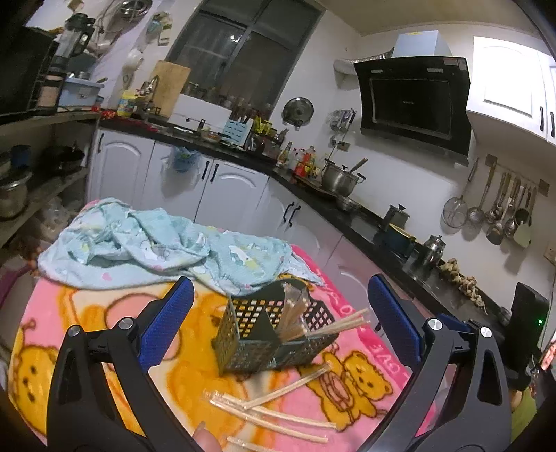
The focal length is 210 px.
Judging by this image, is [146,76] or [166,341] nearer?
[166,341]

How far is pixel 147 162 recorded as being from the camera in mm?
1122

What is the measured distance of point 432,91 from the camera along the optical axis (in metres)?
0.778

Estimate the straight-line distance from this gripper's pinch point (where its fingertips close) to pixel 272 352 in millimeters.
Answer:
209

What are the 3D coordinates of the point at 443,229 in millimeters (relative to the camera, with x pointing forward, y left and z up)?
(896, -890, -45)

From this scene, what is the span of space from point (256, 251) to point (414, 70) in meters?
1.275

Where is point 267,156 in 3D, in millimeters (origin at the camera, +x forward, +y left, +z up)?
(1844, 91, 574)

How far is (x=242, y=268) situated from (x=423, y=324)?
49.4 centimetres

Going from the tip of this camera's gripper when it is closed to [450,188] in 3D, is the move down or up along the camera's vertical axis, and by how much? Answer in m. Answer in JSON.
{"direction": "up", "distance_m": 0.213}

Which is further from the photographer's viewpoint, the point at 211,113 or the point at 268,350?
the point at 211,113

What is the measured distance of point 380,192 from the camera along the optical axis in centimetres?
132.6

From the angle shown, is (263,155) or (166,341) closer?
(166,341)

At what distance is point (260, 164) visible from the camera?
1479 millimetres

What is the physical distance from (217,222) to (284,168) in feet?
2.522

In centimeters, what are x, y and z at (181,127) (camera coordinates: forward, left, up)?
(157.1, 81.6, 79.6)

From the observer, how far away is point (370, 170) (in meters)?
1.433

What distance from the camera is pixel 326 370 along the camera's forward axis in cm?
34.1

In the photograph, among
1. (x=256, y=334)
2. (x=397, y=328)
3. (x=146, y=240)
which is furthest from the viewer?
(x=146, y=240)

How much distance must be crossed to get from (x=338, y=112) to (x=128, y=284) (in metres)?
2.094

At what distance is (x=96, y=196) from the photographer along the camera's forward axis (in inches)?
40.87

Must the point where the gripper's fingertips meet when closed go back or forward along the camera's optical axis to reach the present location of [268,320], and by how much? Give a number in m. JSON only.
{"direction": "forward", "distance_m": 0.165}

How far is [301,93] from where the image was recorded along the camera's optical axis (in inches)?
71.03

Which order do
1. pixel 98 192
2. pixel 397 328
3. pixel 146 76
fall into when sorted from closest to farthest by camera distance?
pixel 397 328 → pixel 98 192 → pixel 146 76

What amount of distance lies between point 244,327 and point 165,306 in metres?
0.281

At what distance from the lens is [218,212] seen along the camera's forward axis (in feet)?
4.842

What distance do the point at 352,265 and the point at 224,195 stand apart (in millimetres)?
992

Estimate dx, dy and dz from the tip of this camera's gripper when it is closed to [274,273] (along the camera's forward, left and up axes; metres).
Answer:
(0.440, 0.010, -0.108)
